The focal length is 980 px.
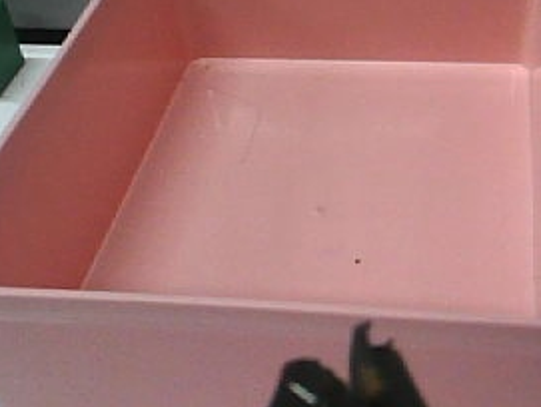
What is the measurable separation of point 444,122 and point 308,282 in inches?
5.73

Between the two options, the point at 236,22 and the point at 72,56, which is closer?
the point at 72,56

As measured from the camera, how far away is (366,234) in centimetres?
49.8

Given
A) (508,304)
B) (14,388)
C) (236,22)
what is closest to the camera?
(14,388)

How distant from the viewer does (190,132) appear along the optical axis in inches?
22.82

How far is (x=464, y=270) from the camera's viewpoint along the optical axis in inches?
18.56

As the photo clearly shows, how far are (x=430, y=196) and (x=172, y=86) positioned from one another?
18.6 cm

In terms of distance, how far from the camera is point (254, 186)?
53.5 centimetres

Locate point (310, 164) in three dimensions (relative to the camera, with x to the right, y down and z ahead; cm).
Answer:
(2.2, -2.2, 54.6)

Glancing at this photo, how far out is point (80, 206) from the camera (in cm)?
49.1

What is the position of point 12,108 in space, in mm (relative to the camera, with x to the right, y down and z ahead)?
(-160, -60, 624)

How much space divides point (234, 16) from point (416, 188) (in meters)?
0.18

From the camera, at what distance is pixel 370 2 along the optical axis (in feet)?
1.94

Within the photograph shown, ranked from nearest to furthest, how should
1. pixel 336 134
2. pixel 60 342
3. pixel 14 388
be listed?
pixel 60 342, pixel 14 388, pixel 336 134

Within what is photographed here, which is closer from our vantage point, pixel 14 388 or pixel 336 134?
pixel 14 388

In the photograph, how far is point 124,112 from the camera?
53.9 cm

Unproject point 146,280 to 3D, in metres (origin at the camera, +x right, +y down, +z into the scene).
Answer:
(-0.061, 0.038, 0.490)

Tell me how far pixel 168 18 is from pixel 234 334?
305 mm

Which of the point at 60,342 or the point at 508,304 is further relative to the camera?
the point at 508,304

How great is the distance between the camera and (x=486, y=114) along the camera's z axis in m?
0.56

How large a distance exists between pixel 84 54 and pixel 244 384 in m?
0.20

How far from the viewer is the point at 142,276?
49.3 centimetres

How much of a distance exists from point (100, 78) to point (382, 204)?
0.16 metres
